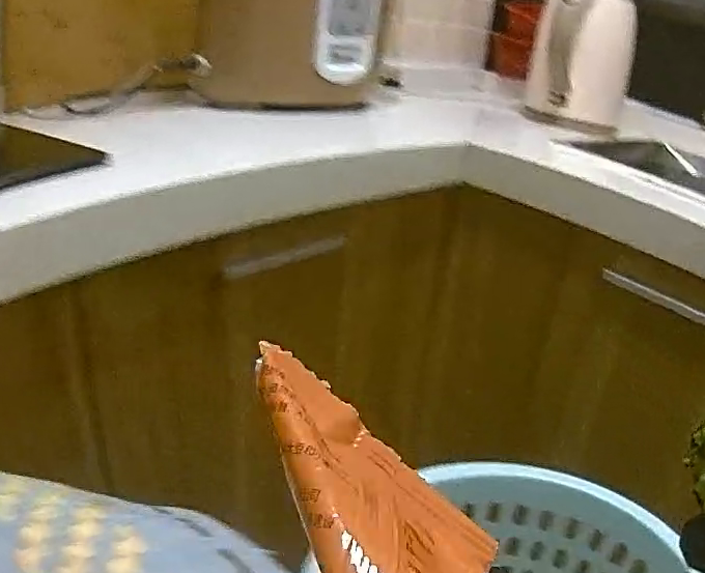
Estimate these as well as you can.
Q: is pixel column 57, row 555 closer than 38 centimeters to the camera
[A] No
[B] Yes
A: [B] Yes
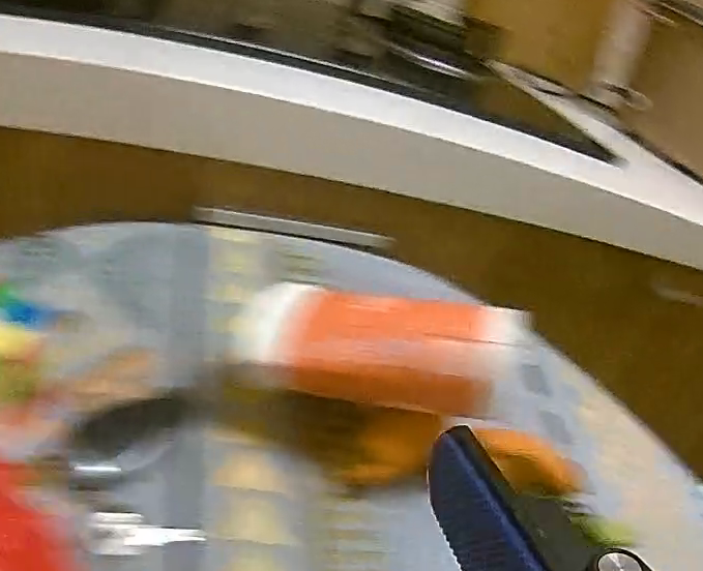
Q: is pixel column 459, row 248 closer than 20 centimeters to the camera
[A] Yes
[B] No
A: [B] No
